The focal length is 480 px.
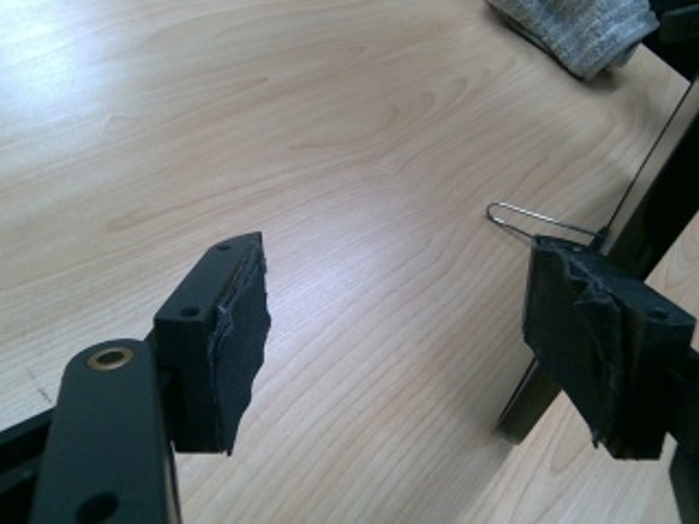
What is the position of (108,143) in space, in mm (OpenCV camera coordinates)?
(-127, -63, 249)

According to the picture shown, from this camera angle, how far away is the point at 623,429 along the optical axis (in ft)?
0.23

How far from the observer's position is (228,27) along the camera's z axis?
1.088 feet

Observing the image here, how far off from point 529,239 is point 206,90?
0.23m

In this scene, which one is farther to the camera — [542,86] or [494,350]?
[542,86]

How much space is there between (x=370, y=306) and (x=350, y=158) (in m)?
0.10

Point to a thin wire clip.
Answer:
[529,221]

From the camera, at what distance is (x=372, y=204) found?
287 mm

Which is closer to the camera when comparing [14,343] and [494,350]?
[14,343]

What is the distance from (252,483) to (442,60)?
355 mm

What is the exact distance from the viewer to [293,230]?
0.26 meters

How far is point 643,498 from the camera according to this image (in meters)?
0.24

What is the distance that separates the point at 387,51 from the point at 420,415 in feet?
0.95

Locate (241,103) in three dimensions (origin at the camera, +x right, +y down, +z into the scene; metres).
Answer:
(-0.067, -0.099, 0.295)

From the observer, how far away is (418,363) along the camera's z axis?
240 millimetres

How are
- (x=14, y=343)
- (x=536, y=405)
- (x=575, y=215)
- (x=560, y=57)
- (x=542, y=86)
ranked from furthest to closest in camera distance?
(x=560, y=57), (x=542, y=86), (x=575, y=215), (x=536, y=405), (x=14, y=343)

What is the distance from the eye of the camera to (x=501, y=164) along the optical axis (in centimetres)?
34.9

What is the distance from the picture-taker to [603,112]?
1.461 ft
